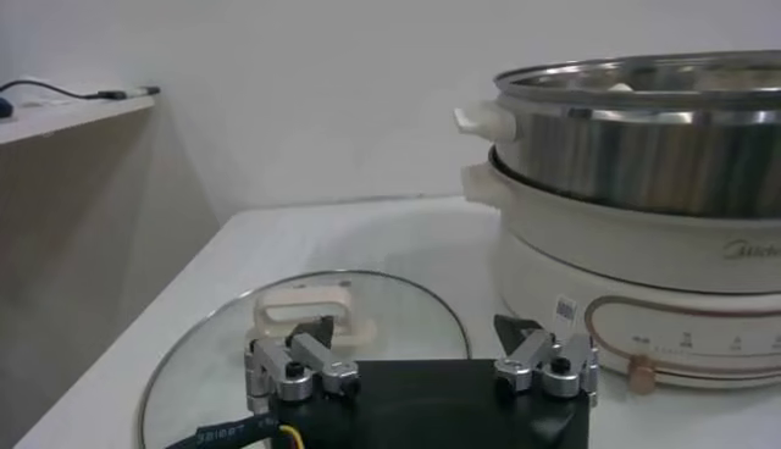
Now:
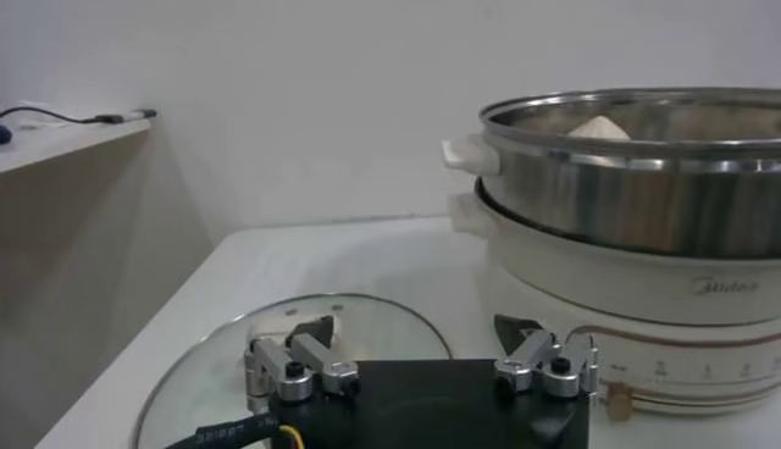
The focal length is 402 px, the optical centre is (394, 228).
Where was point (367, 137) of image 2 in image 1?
[375, 113]
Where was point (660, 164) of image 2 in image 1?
[690, 116]
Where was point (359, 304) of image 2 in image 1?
[369, 281]
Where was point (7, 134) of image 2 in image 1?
[8, 108]
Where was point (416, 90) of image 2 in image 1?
[426, 64]
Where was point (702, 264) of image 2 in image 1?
[736, 225]
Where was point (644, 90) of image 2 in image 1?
[667, 56]
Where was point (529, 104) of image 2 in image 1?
[545, 72]
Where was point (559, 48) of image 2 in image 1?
[574, 18]
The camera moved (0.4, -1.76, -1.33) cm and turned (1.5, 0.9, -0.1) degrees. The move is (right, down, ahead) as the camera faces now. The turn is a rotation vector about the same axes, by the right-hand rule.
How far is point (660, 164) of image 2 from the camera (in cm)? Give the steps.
Same point in image 1: (690, 116)
Lens distortion: small
Corrected for the turn = (690, 116) rotated by (-1.5, -0.9, 0.1) degrees = (679, 129)
Disparity in y = 129 - 164 = -35 px
Pixels from centre = 129 - 228 = -99 px
Depth = (focal length · move down - pixels from centre · move ahead) / disparity = (402 · (-1.76) - (-99) · (-1.33)) / (-35) = (-707.52 - 131.67) / (-35) = -839.19 / (-35) = 24.0 cm
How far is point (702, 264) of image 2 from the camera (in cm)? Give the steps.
Same point in image 1: (736, 225)
Lens distortion: small
Corrected for the turn = (736, 225) rotated by (-1.5, -0.9, 0.1) degrees = (725, 236)
Disparity in y = 236 - 264 = -28 px
Pixels from centre = 236 - 228 = 8 px
Depth = (focal length · move down - pixels from centre · move ahead) / disparity = (402 · (-1.76) - 8 · (-1.33)) / (-28) = (-707.52 - (-10.64)) / (-28) = -696.88 / (-28) = 24.9 cm
